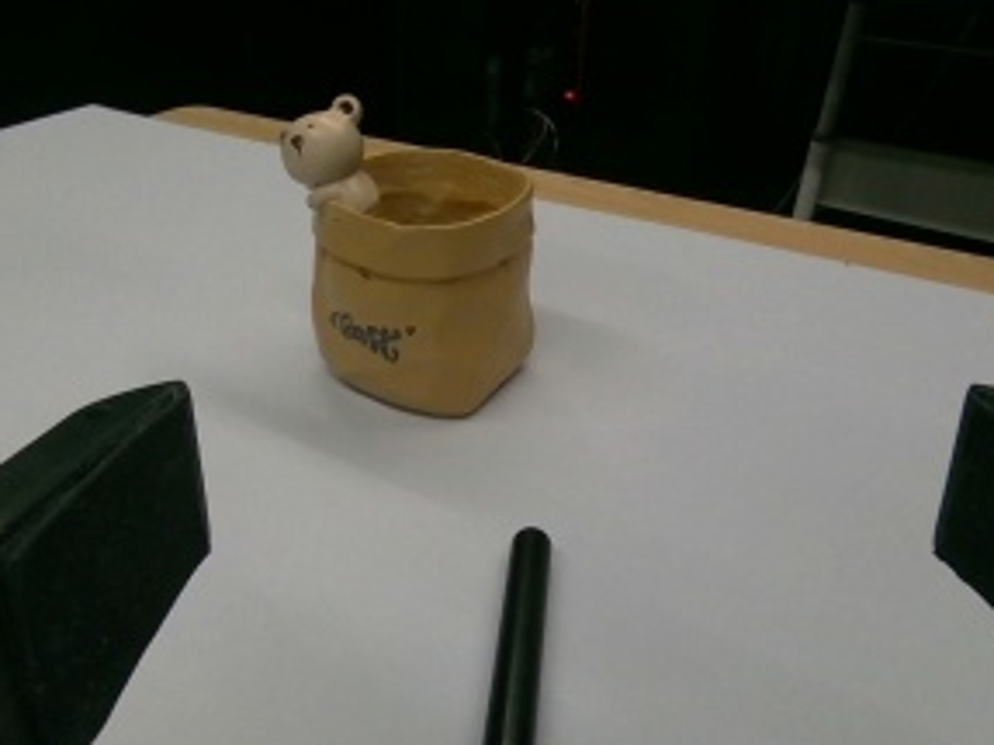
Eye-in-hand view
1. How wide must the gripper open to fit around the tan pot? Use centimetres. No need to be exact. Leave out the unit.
7
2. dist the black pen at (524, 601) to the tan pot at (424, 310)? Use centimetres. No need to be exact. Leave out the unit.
10
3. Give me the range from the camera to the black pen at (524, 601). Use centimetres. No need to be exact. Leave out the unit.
20
